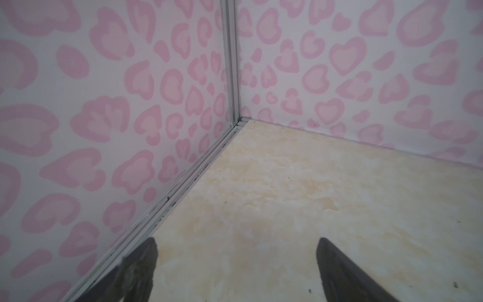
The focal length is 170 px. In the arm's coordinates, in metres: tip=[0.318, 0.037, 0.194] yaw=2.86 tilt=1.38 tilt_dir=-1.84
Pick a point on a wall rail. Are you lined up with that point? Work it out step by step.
Wall rail: at (183, 188)
Where the gripper would land if lowered vertically: below the image
Error right in the image ≈ -0.132 m
Error up in the image ≈ 0.230 m
Image right, in the arm's axes = (cos(yaw), sin(yaw)) = (cos(2.86), sin(2.86)) = (-0.961, 0.278)
Image up, in the arm's axes = (-sin(yaw), cos(yaw)) = (-0.278, -0.961)
Move = error right × image right + error up × image up = -0.132 × (-0.961, 0.278) + 0.230 × (-0.278, -0.961) = (0.063, -0.258) m
Target = tip + move = (0.318, 0.037) + (0.063, -0.258) = (0.381, -0.221) m
Length of the move = √(0.063² + (-0.258)²) = 0.266 m
Lined up (within 0.02 m)? 0.266 ≥ 0.02, so no
